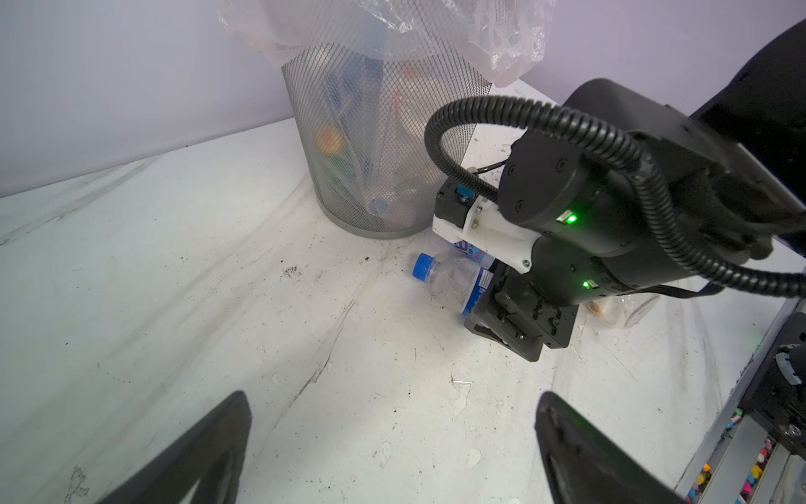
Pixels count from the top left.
How far left or right of the fingertips is the blue-capped bottle at x=457, y=279? In mm, please.
Answer: right: 80
What's the forward offset of the blue-capped bottle at x=457, y=279 from the fingertips along the tool axis? In mm, please. Digits only.
Answer: 232
